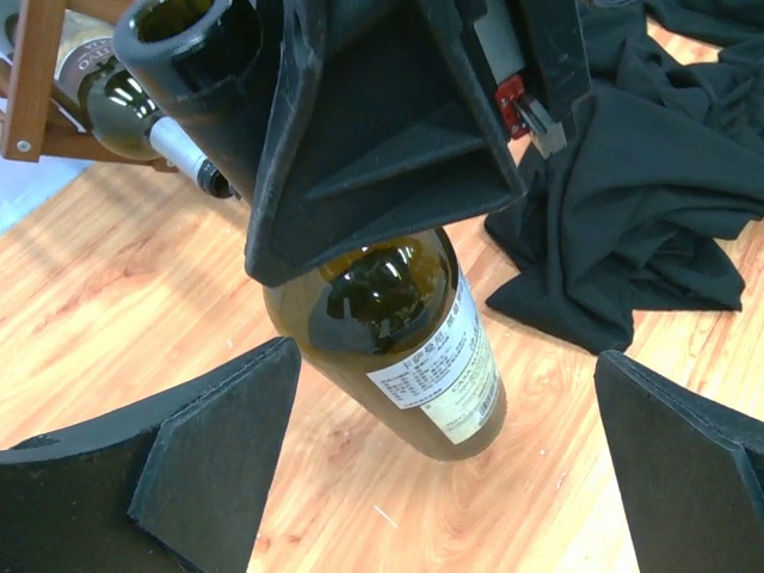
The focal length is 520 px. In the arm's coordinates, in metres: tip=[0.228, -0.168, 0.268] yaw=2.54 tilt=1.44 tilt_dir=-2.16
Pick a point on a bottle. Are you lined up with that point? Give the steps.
Bottle: pixel (376, 313)
Spot straight below the gripper: (478, 511)
Error right in the picture ≈ -0.026 m
Error up in the picture ≈ 0.024 m
Picture right, in the arm's axes = (cos(yaw), sin(yaw)) = (cos(2.54), sin(2.54)) = (-0.824, 0.566)
Picture up, in the arm's axes = (-sin(yaw), cos(yaw)) = (-0.566, -0.824)
Move = error right * picture right + error up * picture up = -0.026 * (-0.824, 0.566) + 0.024 * (-0.566, -0.824) = (0.008, -0.034) m
New position = tip + move = (0.228, -0.168) + (0.008, -0.034) = (0.236, -0.202) m
Length of the move = sqrt(0.008^2 + (-0.034)^2) = 0.035 m
Lined up (within 0.02 m)? 0.035 >= 0.02, so no
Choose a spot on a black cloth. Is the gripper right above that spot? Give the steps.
Black cloth: pixel (689, 155)
Spot straight below the gripper: (478, 511)
Error right in the picture ≈ 0.176 m
Error up in the picture ≈ 0.252 m
Picture right, in the arm's axes = (cos(yaw), sin(yaw)) = (cos(2.54), sin(2.54)) = (-0.824, 0.566)
Picture up, in the arm's axes = (-sin(yaw), cos(yaw)) = (-0.566, -0.824)
Move = error right * picture right + error up * picture up = 0.176 * (-0.824, 0.566) + 0.252 * (-0.566, -0.824) = (-0.288, -0.108) m
New position = tip + move = (0.228, -0.168) + (-0.288, -0.108) = (-0.060, -0.276) m
Length of the move = sqrt((-0.288)^2 + (-0.108)^2) = 0.308 m
Lined up (within 0.02 m)? 0.308 >= 0.02, so no
